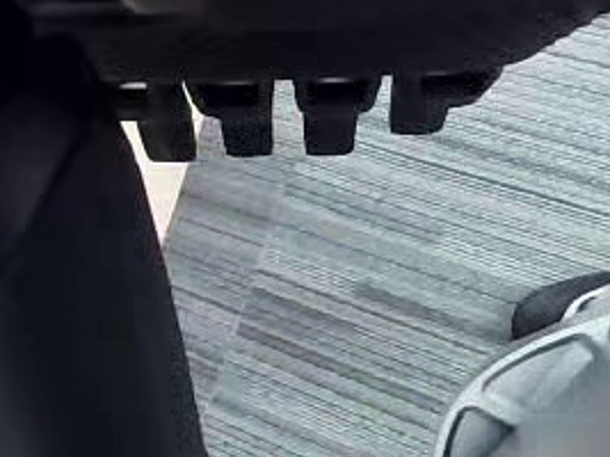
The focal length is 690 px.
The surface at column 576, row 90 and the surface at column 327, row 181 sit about 8.6 in from each other.
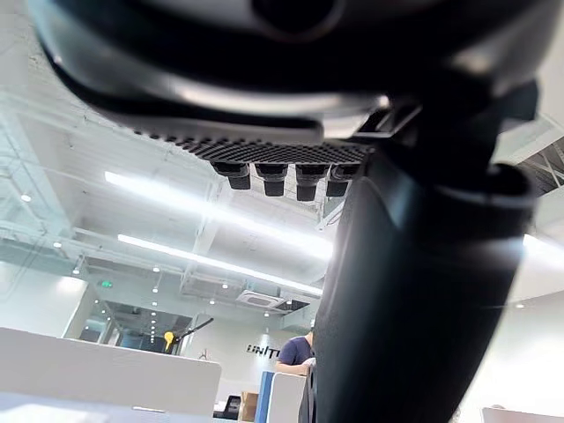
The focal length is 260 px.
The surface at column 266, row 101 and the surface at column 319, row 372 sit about 2.5 in from each other.
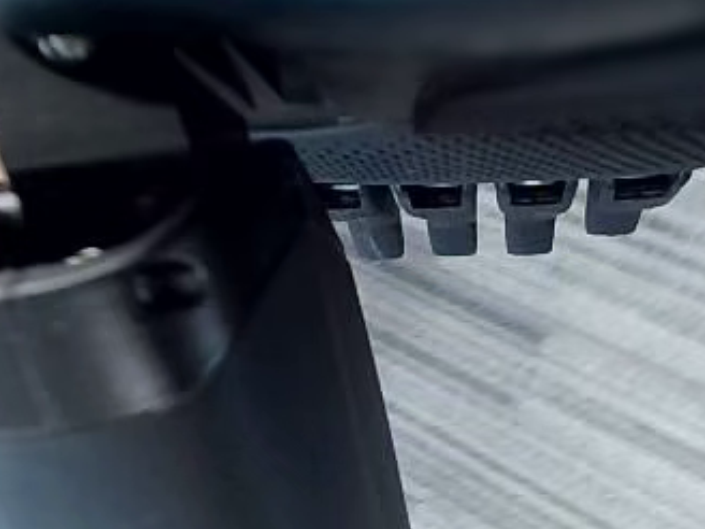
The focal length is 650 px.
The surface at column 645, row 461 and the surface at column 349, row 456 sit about 21.9 in from each other.
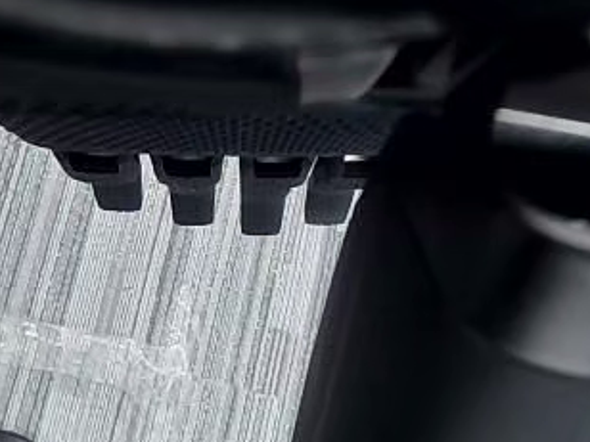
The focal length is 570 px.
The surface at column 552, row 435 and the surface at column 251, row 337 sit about 24.4 in from each other.
